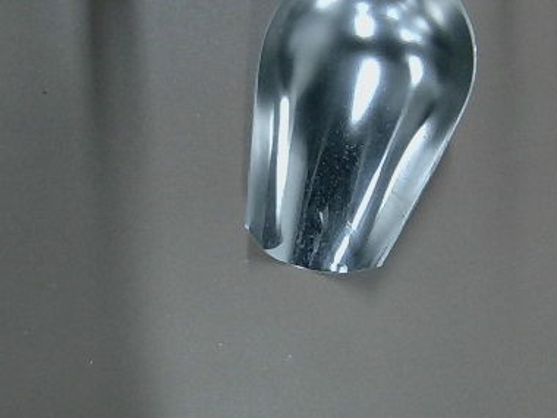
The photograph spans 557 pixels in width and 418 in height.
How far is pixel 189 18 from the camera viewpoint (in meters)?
0.34

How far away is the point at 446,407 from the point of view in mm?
345

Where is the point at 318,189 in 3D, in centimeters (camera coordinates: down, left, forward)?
(-0.9, -1.9, 32.3)

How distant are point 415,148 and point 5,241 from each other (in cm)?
20.5

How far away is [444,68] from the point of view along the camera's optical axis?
1.042 feet

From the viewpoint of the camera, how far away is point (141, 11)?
1.110ft

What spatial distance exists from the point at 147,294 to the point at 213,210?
54 mm

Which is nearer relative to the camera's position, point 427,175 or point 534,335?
point 427,175

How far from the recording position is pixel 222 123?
0.34 meters

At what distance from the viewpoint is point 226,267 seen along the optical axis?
0.34 metres

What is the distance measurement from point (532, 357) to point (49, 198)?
0.26 m

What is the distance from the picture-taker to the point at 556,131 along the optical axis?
0.35 m

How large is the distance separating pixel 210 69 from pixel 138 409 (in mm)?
174

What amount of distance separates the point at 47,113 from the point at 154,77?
56 mm

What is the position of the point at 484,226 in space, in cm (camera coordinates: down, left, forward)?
(0.9, -10.4, 34.7)

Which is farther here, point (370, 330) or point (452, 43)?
point (370, 330)

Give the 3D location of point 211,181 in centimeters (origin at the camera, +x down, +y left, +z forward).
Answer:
(-1.4, 3.3, 33.9)

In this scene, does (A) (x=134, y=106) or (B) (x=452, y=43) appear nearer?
(B) (x=452, y=43)

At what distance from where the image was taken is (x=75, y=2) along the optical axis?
1.104 feet

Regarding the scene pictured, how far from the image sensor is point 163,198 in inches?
13.28

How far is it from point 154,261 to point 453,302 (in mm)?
153
